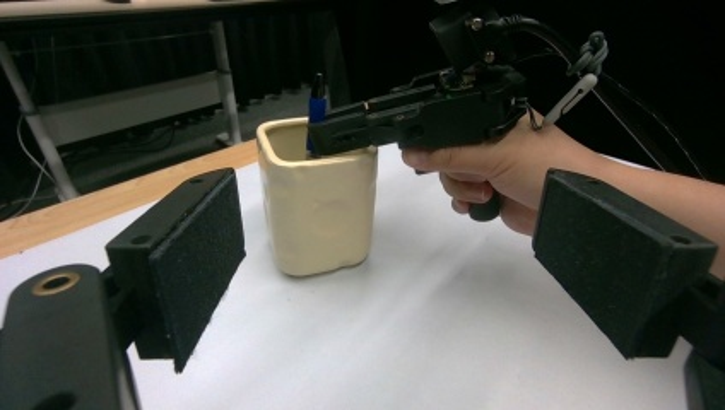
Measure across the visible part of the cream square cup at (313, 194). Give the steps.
True span ≈ 8.1 cm
Opposite edges: (265, 201), (375, 187)
Span in pixels = sqrt((375 - 265)^2 + (201 - 187)^2) = 111 px
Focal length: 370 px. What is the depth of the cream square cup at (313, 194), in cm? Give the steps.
Distance = focal length * true span / span in pixels = 370 * 8.1 / 111 = 27.0 cm
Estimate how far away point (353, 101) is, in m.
1.476
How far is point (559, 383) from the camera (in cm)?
23.6
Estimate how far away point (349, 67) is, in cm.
142.9
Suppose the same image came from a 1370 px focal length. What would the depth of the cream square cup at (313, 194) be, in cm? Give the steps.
Distance = focal length * true span / span in pixels = 1370 * 8.1 / 111 = 100.0 cm
